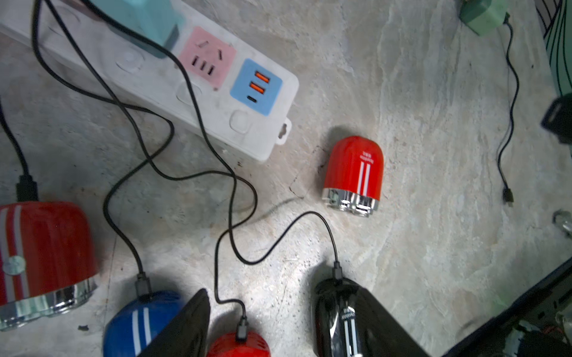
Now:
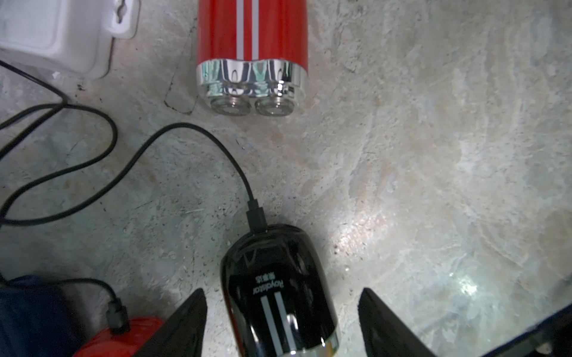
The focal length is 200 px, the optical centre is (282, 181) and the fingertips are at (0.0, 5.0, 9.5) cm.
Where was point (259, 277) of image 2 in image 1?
[345, 309]
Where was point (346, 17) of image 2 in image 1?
[388, 169]
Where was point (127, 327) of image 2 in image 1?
[246, 338]
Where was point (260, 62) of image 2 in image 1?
[365, 197]
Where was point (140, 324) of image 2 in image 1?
[252, 336]
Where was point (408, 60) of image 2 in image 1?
[410, 199]
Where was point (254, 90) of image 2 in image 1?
[357, 208]
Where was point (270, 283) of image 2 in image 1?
[350, 314]
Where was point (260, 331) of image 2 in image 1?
[342, 341]
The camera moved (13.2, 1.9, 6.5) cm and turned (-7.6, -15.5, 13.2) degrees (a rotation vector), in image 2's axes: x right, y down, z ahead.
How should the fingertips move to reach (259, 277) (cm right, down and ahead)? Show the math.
In image 1: (345, 309)
Lens distortion: small
Corrected for the turn = (345, 309) rotated by (7.6, 15.5, -13.2) degrees = (432, 265)
Shift in x = 432 − 259 = 173 px
Pixels from centre = 432 − 282 = 150 px
Depth = (focal length × move right − pixels from centre × move ahead) ÷ shift = (200 × 13.2 − 150 × 6.5) ÷ 173 = (2640 − 975) ÷ 173 = 1665 ÷ 173 = 9.6 cm
Right of the camera ≈ -1.1 cm
Down from the camera ≈ 4.3 cm
From the fingertips = (right, down, depth) − fingertips = (-1.1, 4.3, 9.6) − (0.0, 5.0, 9.5) = (-1.1, -0.7, 0.1) cm
Would closing now pinch that exact spot? yes
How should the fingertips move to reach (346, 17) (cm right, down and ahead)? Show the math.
In image 1: (388, 169)
Lens distortion: small
Corrected for the turn = (388, 169) rotated by (7.6, 15.5, -13.2) degrees = (465, 99)
Shift in x = 465 − 346 = 119 px
Pixels from centre = 465 − 282 = 183 px
Depth = (focal length × move right − pixels from centre × move ahead) ÷ shift = (200 × 13.2 − 183 × 6.5) ÷ 119 = (2640 − 1189.5) ÷ 119 = 1450.5 ÷ 119 = 12.2 cm
Right of the camera ≈ 3.9 cm
Down from the camera ≈ -9.4 cm
From the fingertips = (right, down, depth) − fingertips = (3.9, -9.4, 12.2) − (0.0, 5.0, 9.5) = (3.9, -14.4, 2.7) cm
Would closing now pinch that exact spot? no
